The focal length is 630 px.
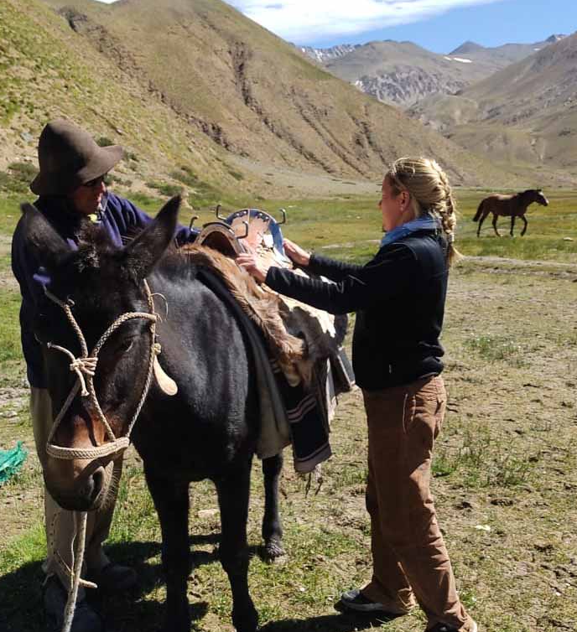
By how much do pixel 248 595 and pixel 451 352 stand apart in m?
6.25

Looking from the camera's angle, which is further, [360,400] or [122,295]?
[360,400]

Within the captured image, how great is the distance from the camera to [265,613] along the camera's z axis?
3.84 metres

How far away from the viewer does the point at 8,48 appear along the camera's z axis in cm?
3776

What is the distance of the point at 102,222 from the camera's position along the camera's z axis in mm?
3349

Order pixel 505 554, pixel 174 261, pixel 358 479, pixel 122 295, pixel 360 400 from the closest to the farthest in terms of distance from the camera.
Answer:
pixel 122 295 → pixel 174 261 → pixel 505 554 → pixel 358 479 → pixel 360 400

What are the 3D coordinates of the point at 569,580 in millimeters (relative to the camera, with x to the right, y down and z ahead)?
(1760, 1666, 4113)

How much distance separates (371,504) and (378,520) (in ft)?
0.43

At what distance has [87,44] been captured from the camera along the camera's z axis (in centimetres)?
5999

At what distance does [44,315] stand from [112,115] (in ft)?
142

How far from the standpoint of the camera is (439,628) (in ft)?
11.2

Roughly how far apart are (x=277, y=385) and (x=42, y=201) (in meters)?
1.60

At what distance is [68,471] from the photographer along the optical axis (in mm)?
2177

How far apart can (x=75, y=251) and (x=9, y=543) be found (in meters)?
2.95

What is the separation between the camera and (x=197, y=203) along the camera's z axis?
36.9 meters

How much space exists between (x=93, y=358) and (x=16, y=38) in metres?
44.6

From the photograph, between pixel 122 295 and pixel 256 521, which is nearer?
pixel 122 295

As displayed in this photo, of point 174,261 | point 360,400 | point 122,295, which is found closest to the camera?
point 122,295

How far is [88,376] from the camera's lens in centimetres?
221

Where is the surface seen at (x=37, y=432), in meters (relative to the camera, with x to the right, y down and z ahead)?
(-1.46, 0.67, 3.57)

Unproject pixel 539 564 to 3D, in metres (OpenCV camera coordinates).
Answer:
(1.65, 1.64, 4.29)

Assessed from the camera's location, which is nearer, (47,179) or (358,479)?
(47,179)

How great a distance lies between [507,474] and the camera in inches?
216
